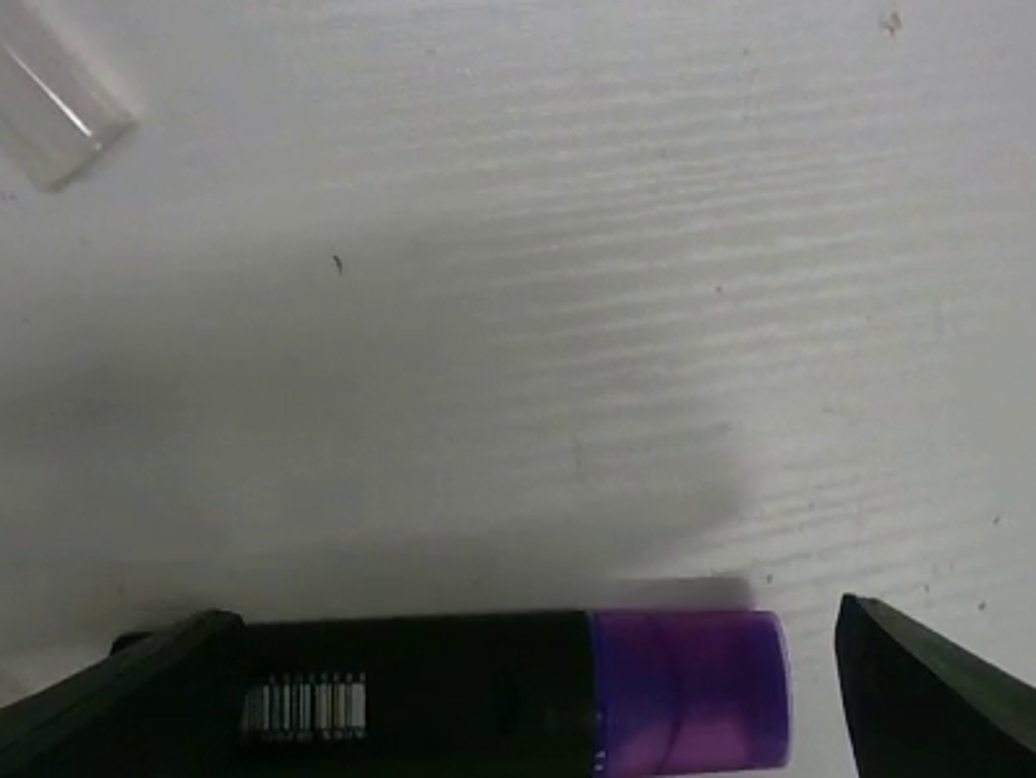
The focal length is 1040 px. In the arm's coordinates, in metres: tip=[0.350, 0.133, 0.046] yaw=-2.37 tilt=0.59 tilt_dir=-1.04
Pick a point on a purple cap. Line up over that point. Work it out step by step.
Purple cap: pixel (692, 695)
Spot straight below the gripper: (526, 577)
Offset right in the picture ≈ 0.024 m
Offset up in the picture ≈ -0.017 m
Picture right, in the arm's axes = (cos(yaw), sin(yaw)) = (cos(-2.37), sin(-2.37)) = (-0.717, -0.697)
Picture up, in the arm's axes = (-sin(yaw), cos(yaw)) = (0.697, -0.717)
Move = offset right × picture right + offset up × picture up = 0.024 × (-0.717, -0.697) + (-0.017) × (0.697, -0.717) = (-0.029, -0.005) m
Target = tip + move = (0.350, 0.133) + (-0.029, -0.005) = (0.321, 0.128) m
Distance to move = √((-0.029)² + (-0.005)²) = 0.029 m
Lined up before moving (within 0.02 m)? 0.029 ≥ 0.02, so no
